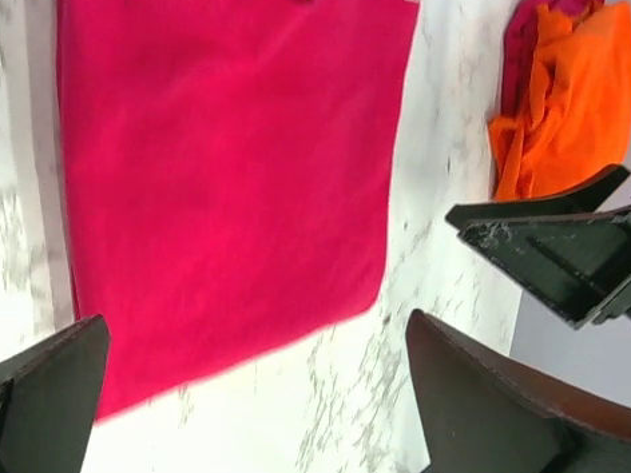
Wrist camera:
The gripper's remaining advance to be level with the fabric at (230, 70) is 16.1 cm.
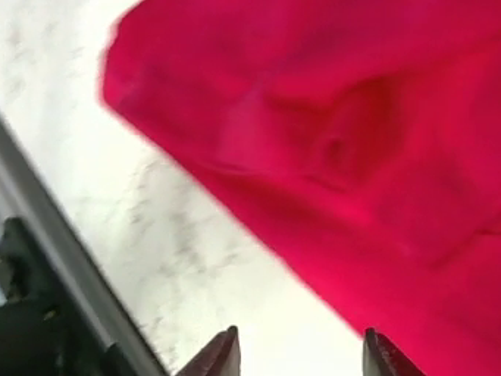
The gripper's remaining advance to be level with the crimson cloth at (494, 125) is 5.7 cm.
